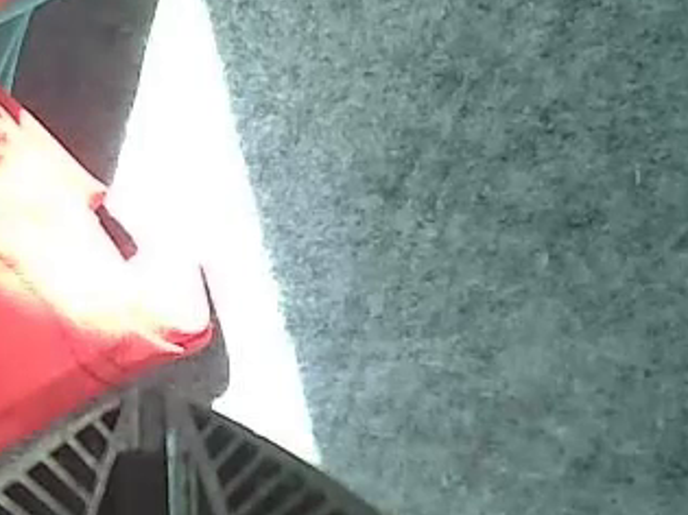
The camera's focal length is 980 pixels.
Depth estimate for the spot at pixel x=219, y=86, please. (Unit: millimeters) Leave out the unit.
238
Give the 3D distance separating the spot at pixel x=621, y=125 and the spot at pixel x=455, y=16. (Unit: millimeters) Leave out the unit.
47
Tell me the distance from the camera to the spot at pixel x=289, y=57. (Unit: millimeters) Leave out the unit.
238
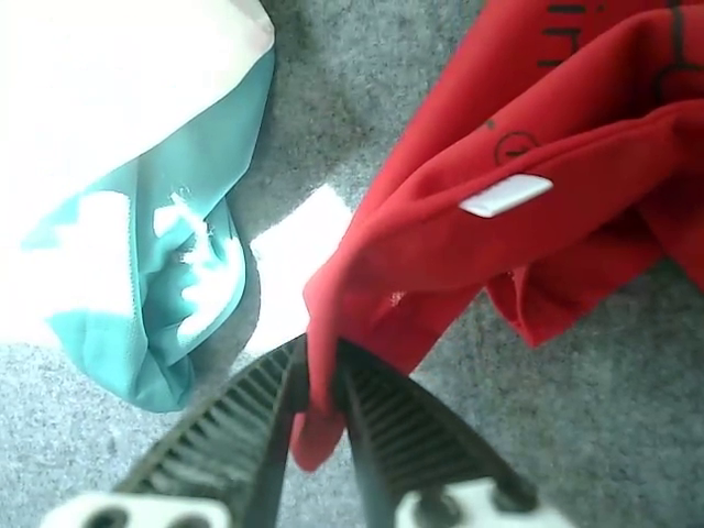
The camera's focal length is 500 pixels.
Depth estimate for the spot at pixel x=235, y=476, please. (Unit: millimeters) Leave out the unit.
82
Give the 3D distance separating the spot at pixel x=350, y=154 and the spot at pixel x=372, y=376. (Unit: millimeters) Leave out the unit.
110
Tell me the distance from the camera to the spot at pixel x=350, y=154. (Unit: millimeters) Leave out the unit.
200
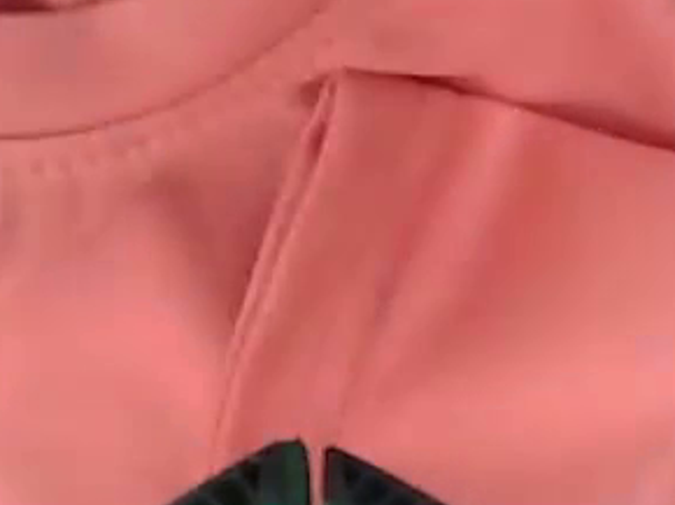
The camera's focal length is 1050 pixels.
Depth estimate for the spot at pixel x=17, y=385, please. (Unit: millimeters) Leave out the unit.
143
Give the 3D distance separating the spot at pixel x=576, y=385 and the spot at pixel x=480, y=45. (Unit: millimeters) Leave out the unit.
45
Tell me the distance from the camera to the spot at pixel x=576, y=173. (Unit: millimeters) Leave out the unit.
125
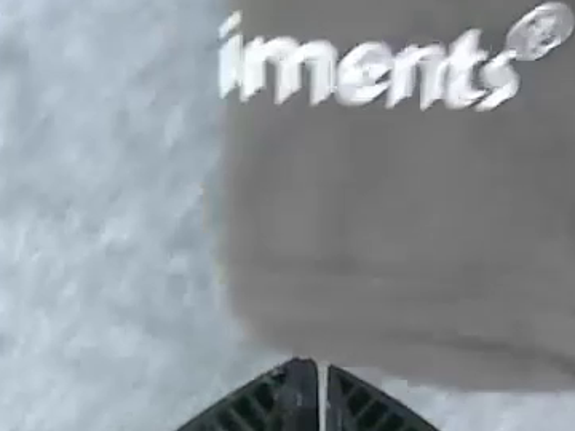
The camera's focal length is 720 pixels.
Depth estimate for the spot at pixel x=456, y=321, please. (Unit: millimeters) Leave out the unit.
188
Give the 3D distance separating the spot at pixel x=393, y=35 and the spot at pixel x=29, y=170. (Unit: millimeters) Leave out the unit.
112
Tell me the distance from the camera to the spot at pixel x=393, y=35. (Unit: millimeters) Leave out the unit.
191
